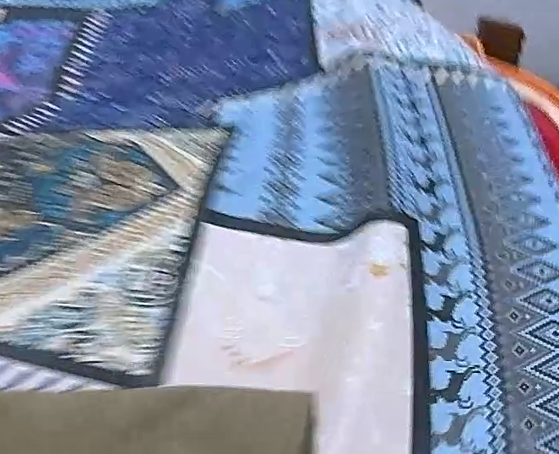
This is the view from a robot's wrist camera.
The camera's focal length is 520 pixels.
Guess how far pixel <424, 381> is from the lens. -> 6.5in.
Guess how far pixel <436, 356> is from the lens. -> 6.8in.
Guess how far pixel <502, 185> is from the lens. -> 9.0in.
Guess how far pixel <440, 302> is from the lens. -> 7.3in.
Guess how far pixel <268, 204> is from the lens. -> 9.0in.
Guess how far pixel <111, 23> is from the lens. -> 17.9in.
